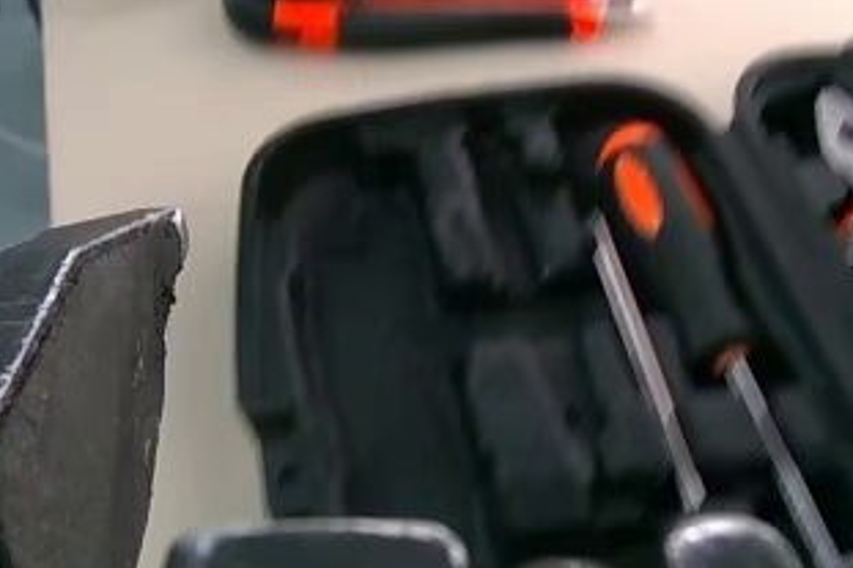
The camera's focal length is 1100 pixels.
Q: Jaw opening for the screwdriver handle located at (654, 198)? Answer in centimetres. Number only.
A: 2.3
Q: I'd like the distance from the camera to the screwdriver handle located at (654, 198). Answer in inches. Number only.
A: 11.8
